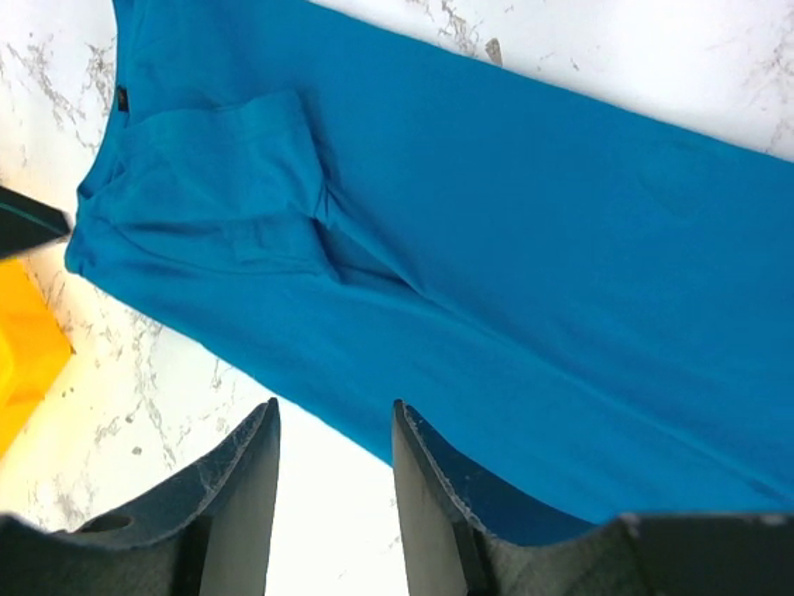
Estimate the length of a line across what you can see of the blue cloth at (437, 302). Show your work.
Physical size ≈ 22.0 cm
Edges: (385, 458), (513, 75)
Apparent size = √((513 - 385)² + (458 - 75)²) = 404 px
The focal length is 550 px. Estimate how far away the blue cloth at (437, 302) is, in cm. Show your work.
Distance = focal length × physical size / apparent size = 550 × 22.0 / 404 = 30.0 cm
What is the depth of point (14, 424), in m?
0.48
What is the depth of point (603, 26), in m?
0.26
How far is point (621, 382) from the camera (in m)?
0.27
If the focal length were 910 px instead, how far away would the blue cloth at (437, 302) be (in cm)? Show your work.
Distance = focal length × physical size / apparent size = 910 × 22.0 / 404 = 49.6 cm
